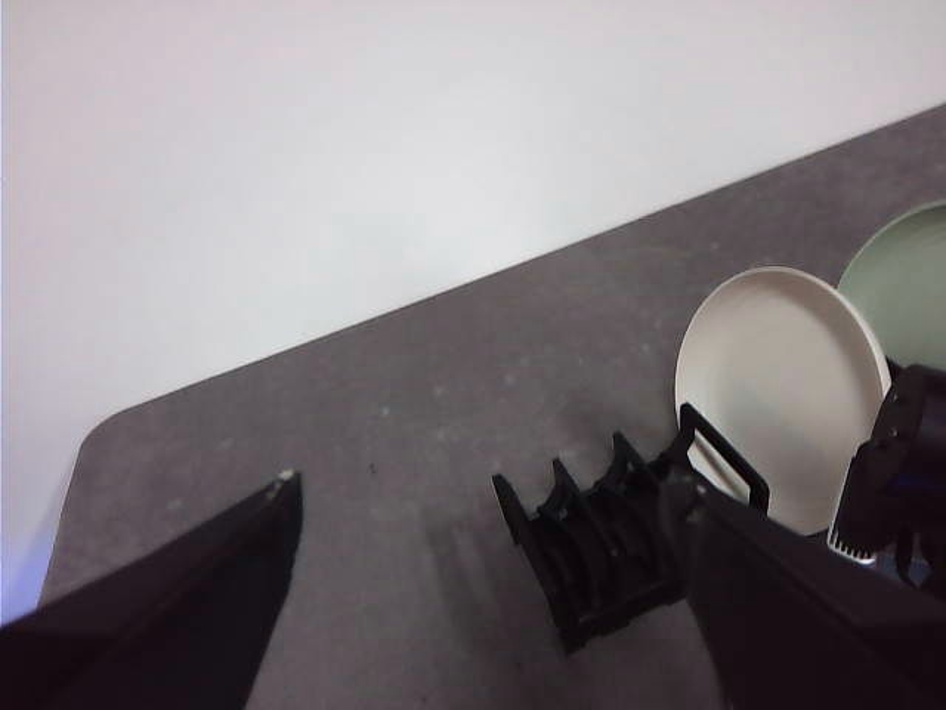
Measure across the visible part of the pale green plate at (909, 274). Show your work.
True size ≈ 11.2 cm
Edges: (892, 221), (892, 360)
Size in the image = 360 - 221 = 139 px
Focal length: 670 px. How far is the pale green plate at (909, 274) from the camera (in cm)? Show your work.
Distance from the camera = focal length × true size / size in the image = 670 × 11.2 / 139 = 54.0 cm
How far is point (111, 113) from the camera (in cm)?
69.7
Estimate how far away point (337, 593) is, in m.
0.581
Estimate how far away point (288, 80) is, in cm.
72.4
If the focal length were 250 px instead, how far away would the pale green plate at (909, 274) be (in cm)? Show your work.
Distance from the camera = focal length × true size / size in the image = 250 × 11.2 / 139 = 20.1 cm
